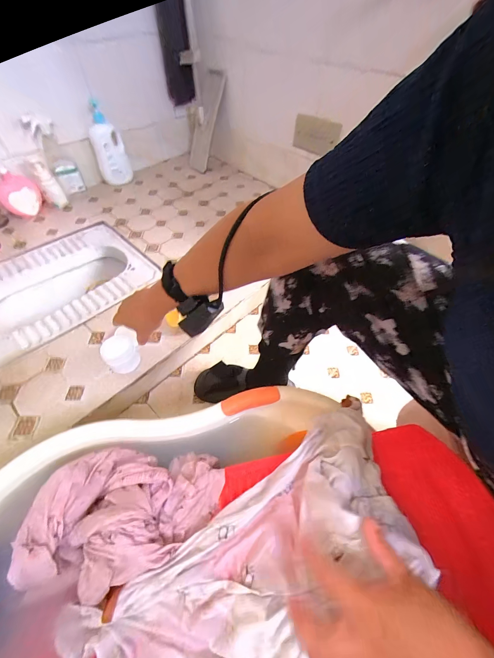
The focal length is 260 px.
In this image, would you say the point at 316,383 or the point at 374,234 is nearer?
the point at 374,234

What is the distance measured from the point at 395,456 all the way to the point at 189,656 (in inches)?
12.49

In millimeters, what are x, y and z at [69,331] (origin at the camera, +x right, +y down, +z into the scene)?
(-447, 6, 652)

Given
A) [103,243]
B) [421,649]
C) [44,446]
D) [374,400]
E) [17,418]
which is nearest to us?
[421,649]

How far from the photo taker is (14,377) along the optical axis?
0.570 m

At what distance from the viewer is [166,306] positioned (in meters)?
0.420

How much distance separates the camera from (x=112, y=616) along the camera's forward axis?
0.954ft

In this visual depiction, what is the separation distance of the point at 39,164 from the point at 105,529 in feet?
3.651

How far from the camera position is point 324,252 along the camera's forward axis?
0.262 meters

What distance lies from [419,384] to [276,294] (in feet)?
0.789

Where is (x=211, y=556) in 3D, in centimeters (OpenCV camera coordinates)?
(-4.3, 27.5, 31.3)

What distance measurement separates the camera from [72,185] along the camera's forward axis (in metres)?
0.975

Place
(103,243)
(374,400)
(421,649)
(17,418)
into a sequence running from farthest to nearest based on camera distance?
(103,243) → (374,400) → (17,418) → (421,649)

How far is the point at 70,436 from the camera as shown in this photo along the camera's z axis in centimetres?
39.9

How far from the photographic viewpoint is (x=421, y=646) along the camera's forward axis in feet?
0.645

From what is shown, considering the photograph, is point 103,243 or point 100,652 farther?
point 103,243

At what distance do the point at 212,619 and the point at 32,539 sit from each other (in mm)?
230

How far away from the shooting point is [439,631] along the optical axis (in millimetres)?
196

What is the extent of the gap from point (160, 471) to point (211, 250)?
1.044 feet

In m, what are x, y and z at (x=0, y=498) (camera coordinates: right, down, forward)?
(-0.339, 0.234, 0.356)

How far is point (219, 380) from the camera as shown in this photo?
2.030ft

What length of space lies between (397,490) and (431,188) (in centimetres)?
34.4

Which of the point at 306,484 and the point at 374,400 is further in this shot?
the point at 374,400
